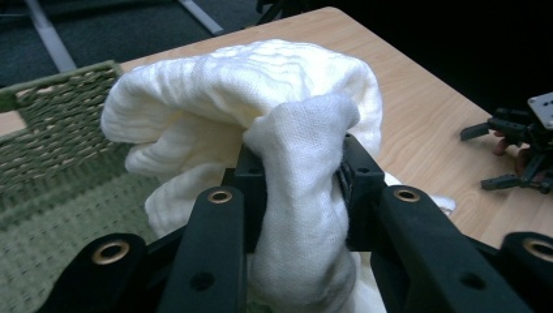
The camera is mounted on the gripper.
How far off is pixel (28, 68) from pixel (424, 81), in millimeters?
About 1522mm apart.
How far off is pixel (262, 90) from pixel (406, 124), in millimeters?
About 448mm apart.
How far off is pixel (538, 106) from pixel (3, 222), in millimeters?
About 637mm apart.
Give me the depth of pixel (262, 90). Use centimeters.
Maybe 9.3cm.
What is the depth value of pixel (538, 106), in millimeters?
It's roughly 378mm from the lens.
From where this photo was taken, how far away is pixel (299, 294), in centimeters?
The camera is 7.8cm from pixel (299, 294).
